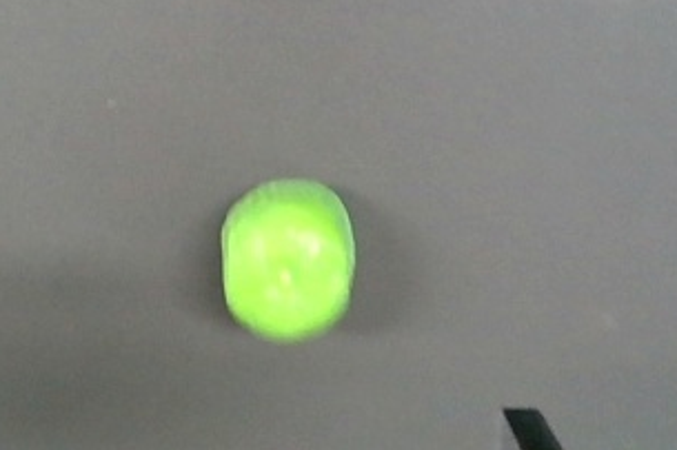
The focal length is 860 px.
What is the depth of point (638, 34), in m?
0.452
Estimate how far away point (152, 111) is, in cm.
46.5
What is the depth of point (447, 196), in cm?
46.4
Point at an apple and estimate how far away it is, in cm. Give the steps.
Pixel: (287, 260)
Edge pixels: (223, 260), (356, 260)
Size in pixels = 356 - 223 = 133 px
Actual size ≈ 6.3 cm
Distance from the camera = focal length × actual size / size in pixels = 860 × 6.3 / 133 = 40.7 cm
